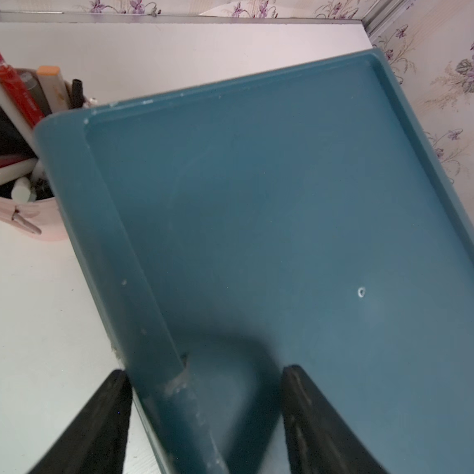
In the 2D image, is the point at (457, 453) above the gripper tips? No.
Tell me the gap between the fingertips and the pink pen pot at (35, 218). 0.173 metres.
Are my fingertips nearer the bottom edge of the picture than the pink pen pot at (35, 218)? Yes.
